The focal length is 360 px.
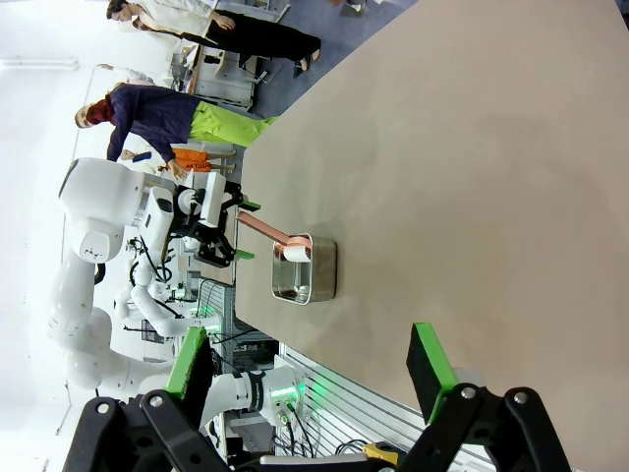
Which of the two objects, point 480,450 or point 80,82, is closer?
point 480,450

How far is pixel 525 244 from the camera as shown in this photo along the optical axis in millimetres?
311

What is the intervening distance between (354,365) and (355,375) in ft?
0.054

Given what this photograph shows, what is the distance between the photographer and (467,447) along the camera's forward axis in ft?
1.596

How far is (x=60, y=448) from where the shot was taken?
9.594 feet

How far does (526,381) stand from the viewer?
0.950 ft

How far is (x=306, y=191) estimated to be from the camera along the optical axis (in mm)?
762

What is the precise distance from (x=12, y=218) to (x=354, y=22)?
180.04 inches

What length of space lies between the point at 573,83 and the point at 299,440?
1105 millimetres

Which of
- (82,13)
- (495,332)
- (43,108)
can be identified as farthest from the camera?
(43,108)

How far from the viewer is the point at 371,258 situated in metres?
0.542

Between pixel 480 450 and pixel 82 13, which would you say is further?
pixel 82 13

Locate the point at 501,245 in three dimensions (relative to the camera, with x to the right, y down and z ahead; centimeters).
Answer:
(19.3, 0.3, 33.7)

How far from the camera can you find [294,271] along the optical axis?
2.489 ft

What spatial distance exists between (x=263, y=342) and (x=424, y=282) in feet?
7.045

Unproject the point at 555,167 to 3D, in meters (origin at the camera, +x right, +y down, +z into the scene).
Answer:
(0.228, -0.071, 0.281)

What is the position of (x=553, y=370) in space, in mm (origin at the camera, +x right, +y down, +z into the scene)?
(222, 119, 266)

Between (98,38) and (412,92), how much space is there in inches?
198.26

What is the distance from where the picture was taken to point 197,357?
122 millimetres

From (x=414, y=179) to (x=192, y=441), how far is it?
44.1cm

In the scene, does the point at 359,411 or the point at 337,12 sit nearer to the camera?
the point at 359,411

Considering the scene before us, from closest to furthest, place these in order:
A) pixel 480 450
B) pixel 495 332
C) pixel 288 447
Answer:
pixel 495 332 < pixel 480 450 < pixel 288 447

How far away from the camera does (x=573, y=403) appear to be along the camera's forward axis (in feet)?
0.782
